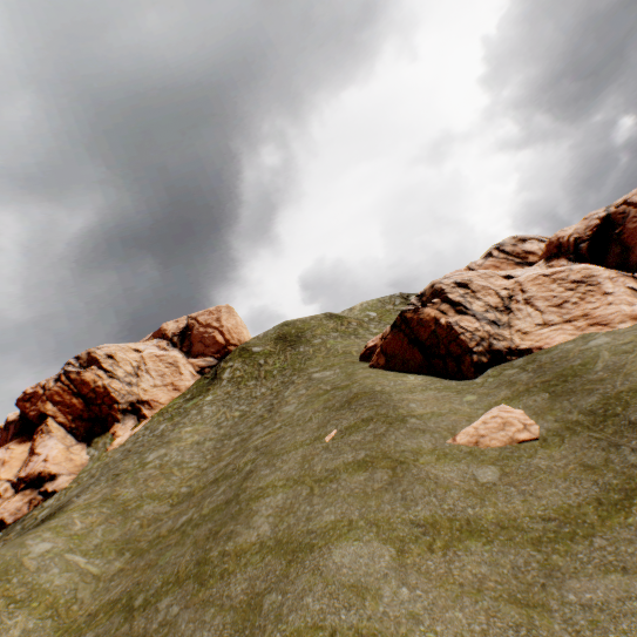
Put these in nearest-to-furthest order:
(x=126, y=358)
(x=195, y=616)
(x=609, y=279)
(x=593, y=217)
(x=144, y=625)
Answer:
(x=195, y=616) → (x=144, y=625) → (x=609, y=279) → (x=593, y=217) → (x=126, y=358)

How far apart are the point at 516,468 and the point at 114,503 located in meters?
20.9

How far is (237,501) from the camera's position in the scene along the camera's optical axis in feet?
50.4

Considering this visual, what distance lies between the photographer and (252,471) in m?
17.7

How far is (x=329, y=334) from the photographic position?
1615 inches

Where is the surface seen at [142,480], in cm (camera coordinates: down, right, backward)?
(977, -1060, -2361)

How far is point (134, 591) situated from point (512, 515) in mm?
12708

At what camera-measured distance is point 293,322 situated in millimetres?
47315

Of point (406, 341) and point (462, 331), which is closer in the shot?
point (462, 331)

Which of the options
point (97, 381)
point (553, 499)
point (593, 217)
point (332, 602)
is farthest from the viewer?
point (97, 381)

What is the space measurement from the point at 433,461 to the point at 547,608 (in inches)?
215

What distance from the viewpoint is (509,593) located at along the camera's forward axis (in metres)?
7.84

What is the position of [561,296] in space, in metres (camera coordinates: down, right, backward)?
(-1.21, 13.36, -20.11)

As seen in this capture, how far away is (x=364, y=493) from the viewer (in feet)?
40.4

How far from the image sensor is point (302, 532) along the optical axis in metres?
11.6

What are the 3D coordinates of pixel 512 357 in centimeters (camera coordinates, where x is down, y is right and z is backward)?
(198, 986, -1884)

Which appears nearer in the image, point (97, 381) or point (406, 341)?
point (406, 341)

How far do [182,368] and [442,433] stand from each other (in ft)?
125

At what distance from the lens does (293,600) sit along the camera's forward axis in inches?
361

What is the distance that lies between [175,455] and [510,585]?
2290 cm

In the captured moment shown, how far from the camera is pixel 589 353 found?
1490 cm

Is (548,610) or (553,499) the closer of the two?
(548,610)

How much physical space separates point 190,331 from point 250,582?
144 ft
